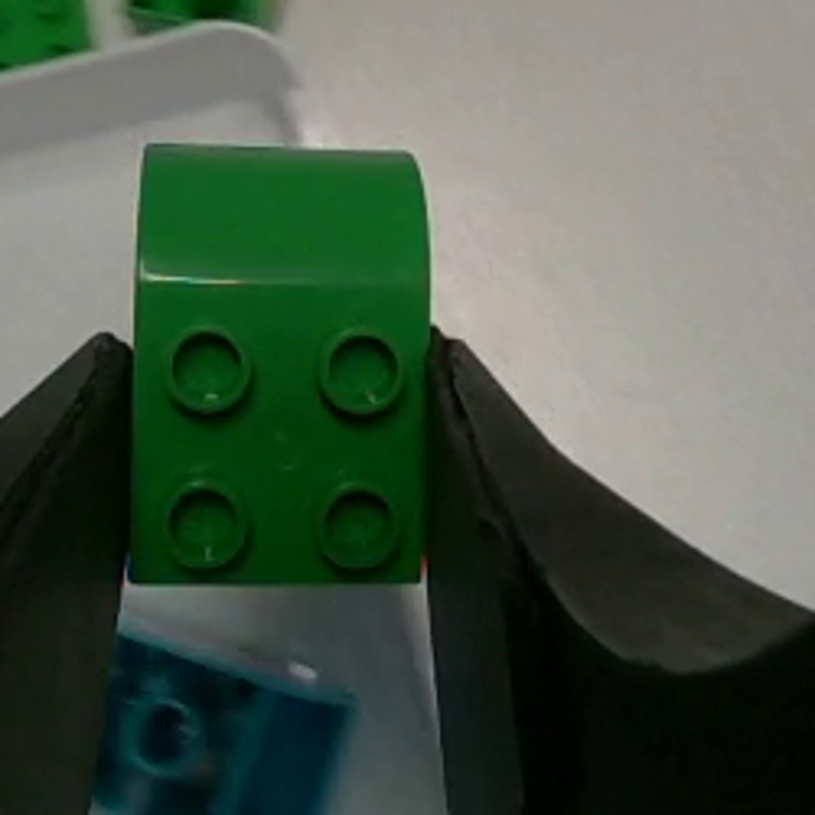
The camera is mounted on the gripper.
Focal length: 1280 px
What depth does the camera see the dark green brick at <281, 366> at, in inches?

roughly 5.3 inches

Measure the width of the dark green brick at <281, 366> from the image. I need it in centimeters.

roughly 3.1 centimeters

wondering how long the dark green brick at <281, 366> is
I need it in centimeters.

roughly 4.8 centimeters

